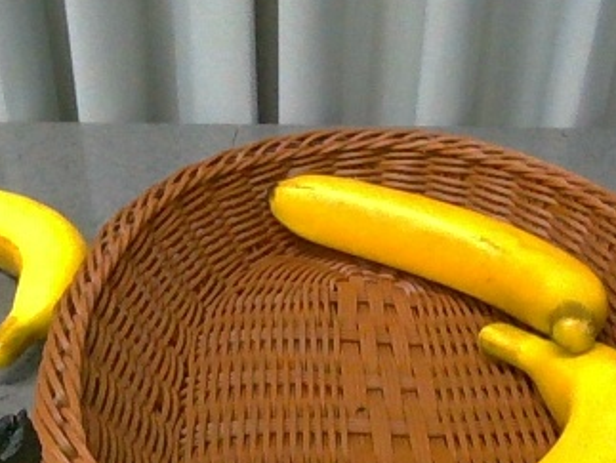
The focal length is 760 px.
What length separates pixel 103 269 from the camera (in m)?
0.317

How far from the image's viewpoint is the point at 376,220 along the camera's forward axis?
394 millimetres

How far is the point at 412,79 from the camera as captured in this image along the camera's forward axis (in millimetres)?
657

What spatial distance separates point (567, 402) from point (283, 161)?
0.204m

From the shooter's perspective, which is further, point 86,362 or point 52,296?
point 52,296

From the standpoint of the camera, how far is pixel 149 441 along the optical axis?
288 mm

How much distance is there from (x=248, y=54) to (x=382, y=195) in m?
0.273

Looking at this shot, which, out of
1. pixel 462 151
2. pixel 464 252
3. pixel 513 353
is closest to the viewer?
pixel 513 353

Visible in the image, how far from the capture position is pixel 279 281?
408mm

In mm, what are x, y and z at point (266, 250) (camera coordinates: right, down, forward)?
(-24, 11, 423)

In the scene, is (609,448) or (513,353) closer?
(609,448)

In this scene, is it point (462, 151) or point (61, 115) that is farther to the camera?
point (61, 115)

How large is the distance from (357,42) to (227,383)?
0.397 meters

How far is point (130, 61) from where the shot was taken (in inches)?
25.24

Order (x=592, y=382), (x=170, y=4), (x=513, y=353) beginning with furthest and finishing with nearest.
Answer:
(x=170, y=4), (x=513, y=353), (x=592, y=382)

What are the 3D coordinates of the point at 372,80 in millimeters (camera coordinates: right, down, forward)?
(55, -130, 665)

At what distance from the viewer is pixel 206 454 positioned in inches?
11.58

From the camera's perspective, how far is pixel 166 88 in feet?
2.186

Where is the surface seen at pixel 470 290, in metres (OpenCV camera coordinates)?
(0.078, 0.029, 0.375)

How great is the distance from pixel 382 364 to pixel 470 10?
14.64 inches

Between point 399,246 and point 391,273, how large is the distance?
3.0 centimetres

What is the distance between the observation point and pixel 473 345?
36.0 centimetres

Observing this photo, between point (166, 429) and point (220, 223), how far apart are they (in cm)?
13.6
